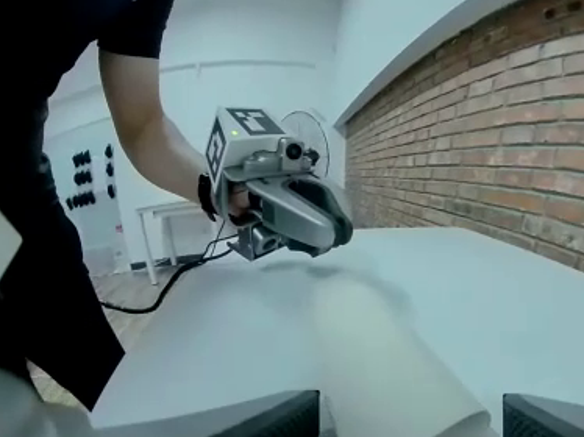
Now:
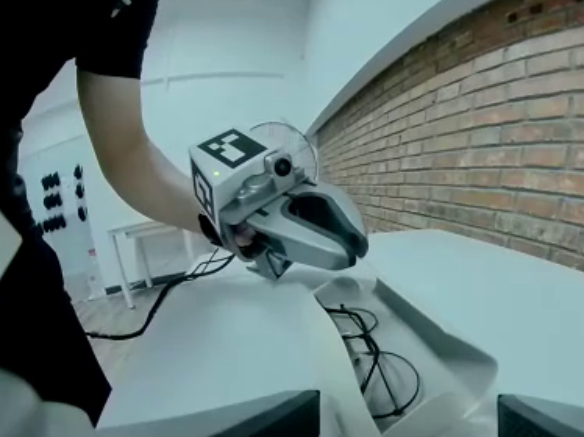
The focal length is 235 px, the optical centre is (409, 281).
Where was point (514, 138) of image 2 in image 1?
[548, 138]
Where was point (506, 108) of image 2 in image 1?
[540, 106]
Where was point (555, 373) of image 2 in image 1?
[575, 399]
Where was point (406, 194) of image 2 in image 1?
[433, 189]
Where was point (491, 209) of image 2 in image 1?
[519, 211]
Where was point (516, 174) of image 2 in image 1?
[547, 175]
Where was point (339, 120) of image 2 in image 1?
[369, 112]
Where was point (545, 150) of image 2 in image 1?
[580, 153]
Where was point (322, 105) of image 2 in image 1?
[352, 96]
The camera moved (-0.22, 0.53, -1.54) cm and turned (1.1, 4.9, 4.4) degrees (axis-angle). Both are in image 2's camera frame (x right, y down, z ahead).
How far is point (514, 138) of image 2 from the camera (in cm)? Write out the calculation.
Same point in image 1: (548, 138)
Lens distortion: too large to triangulate
Depth by eye ≈ 52.9 cm
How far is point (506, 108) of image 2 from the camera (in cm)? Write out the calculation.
Same point in image 1: (540, 106)
Lens distortion: too large to triangulate
Depth by eye ≈ 52.0 cm
